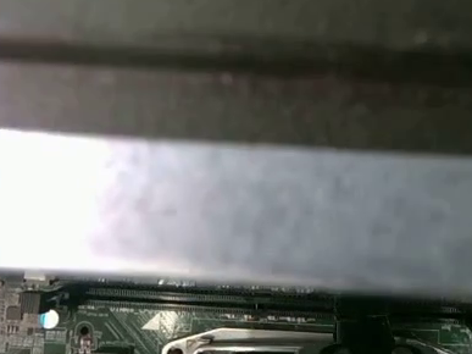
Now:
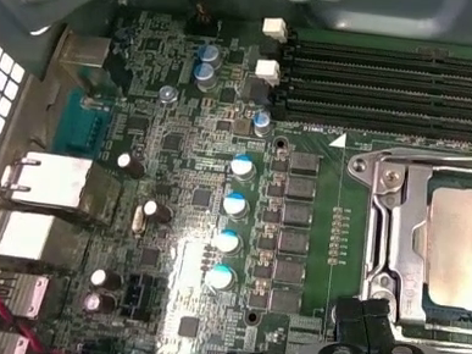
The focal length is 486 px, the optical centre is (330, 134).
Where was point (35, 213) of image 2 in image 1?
out of view
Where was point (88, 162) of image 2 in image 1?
out of view
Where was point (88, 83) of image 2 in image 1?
out of view
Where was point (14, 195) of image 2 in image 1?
out of view
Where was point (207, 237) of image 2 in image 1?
out of view
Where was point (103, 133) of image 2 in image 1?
out of view
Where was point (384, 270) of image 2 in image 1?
out of view
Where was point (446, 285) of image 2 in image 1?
out of view
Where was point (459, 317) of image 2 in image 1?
out of view
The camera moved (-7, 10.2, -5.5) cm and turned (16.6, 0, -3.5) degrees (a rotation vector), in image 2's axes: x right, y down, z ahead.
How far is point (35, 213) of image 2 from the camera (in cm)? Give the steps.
In image 1: out of view, so can't triangulate
Estimated depth ≈ 15.5 cm
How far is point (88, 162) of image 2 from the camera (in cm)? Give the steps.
In image 1: out of view, so can't triangulate
Estimated depth ≈ 15.9 cm
